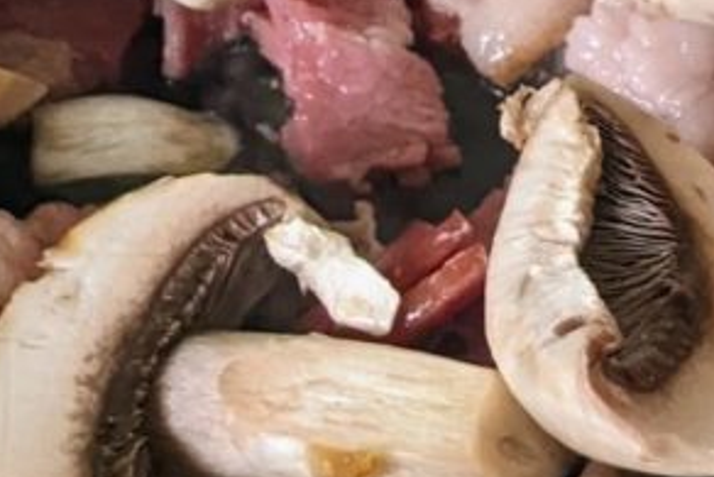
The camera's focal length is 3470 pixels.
Query: Checking: how far is the mushroom stem at pixel column 355, row 429 from my camera right now?
(A) 5.9 cm
(B) 2.7 cm
(C) 12.9 cm
(D) 28.4 cm
Result: D
